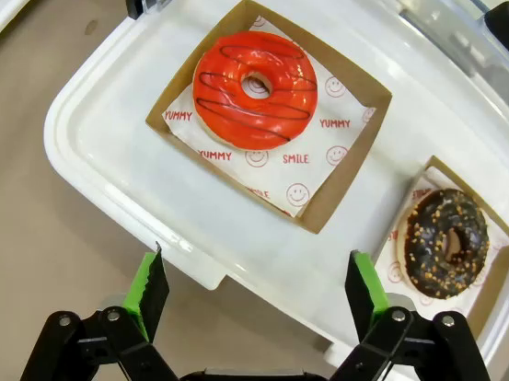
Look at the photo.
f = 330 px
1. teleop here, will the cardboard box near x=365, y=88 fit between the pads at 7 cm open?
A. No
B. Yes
A.
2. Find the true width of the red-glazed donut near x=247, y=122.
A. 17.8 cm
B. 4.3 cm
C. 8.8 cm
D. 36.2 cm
C.
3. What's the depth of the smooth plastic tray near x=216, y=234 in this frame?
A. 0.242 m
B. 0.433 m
A.
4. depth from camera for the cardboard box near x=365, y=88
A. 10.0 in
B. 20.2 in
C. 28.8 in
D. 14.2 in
A.
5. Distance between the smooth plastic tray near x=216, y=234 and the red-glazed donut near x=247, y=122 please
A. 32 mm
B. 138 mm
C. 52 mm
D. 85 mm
D.
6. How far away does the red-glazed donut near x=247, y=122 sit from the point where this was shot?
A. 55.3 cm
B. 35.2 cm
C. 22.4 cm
C.
